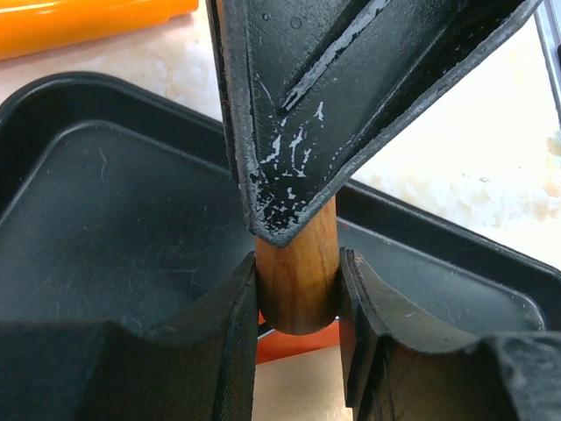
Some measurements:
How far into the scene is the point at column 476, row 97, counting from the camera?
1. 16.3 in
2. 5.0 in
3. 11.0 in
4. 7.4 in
3. 11.0 in

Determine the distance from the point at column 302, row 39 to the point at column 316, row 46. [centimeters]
0.3 cm

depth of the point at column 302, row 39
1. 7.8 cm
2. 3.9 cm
1. 7.8 cm

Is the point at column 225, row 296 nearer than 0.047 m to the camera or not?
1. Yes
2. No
2. No

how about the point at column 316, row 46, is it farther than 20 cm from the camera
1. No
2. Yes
1. No

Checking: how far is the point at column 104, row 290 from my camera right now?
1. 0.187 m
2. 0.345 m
1. 0.187 m

